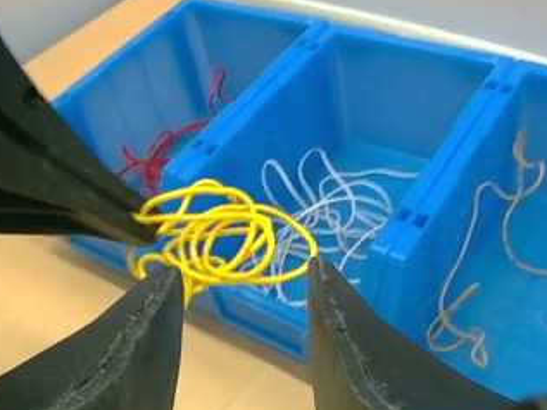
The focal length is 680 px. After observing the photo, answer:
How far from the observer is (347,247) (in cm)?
51.2

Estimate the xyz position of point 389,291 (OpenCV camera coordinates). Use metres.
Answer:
(0.063, 0.047, 0.372)

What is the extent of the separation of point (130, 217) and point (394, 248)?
0.153 metres

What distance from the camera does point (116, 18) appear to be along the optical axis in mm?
852

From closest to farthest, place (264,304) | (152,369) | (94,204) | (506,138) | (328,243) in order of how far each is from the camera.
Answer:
(152,369), (94,204), (264,304), (506,138), (328,243)

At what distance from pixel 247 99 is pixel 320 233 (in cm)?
11.9

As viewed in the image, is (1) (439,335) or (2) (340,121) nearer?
(1) (439,335)

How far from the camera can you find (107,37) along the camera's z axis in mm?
819

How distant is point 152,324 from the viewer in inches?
4.19

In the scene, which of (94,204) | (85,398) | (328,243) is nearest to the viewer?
(85,398)

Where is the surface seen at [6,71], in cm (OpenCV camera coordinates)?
(-9.5, -4.7, 23.9)

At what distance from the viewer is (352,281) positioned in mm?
486

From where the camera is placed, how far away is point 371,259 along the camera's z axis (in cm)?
37.3

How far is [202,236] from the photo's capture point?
0.909ft

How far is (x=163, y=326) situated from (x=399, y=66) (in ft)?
1.437

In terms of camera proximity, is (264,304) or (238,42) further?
(238,42)

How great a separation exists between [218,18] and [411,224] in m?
0.305

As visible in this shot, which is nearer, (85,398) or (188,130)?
(85,398)

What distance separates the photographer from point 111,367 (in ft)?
0.290

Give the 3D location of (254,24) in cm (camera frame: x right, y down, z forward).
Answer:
(-1.6, -15.4, 57.9)

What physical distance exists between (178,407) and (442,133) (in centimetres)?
28.8

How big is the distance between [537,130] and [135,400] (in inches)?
17.76

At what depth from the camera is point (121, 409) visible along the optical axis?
0.086m
